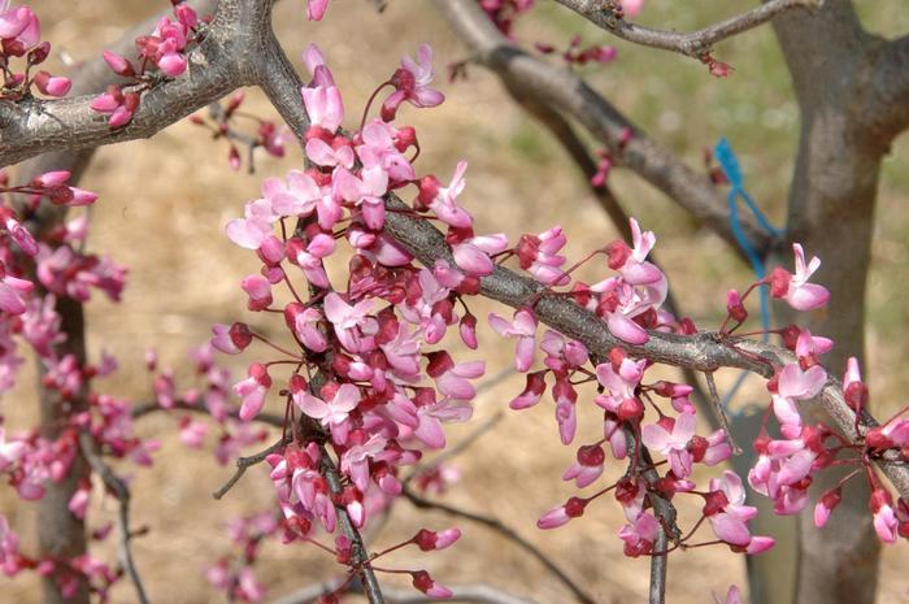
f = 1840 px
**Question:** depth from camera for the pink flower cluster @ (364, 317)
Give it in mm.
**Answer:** 324 millimeters

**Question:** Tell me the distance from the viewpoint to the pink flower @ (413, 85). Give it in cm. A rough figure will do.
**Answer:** 34 centimeters

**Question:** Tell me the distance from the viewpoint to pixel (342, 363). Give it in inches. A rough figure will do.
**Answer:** 13 inches

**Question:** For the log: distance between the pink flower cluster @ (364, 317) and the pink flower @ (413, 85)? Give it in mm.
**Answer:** 48 millimeters

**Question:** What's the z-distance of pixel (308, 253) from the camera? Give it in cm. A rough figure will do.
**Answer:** 32 centimeters

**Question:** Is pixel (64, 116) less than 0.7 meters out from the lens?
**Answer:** Yes

